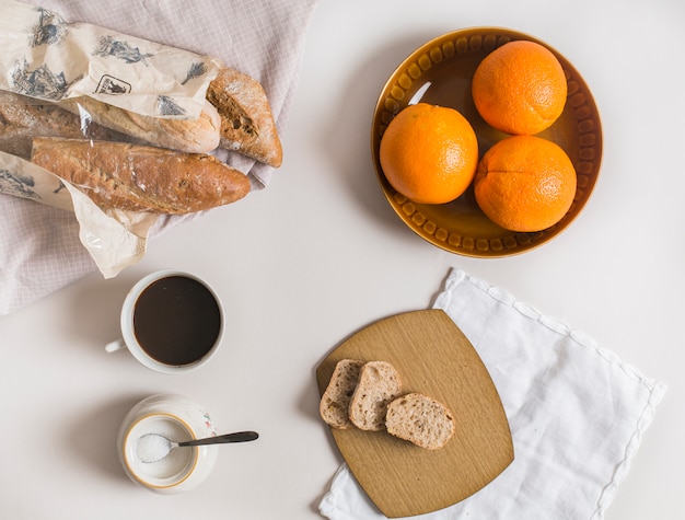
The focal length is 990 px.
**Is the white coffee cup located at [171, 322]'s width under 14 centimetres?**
Yes.

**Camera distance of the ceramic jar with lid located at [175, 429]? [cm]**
About 81 centimetres.

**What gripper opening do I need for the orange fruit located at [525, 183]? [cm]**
About 8 centimetres.

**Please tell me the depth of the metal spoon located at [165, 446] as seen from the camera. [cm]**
About 81 centimetres.

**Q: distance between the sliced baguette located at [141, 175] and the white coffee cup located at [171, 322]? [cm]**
About 12 centimetres.

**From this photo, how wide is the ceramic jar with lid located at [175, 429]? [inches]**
About 3 inches.

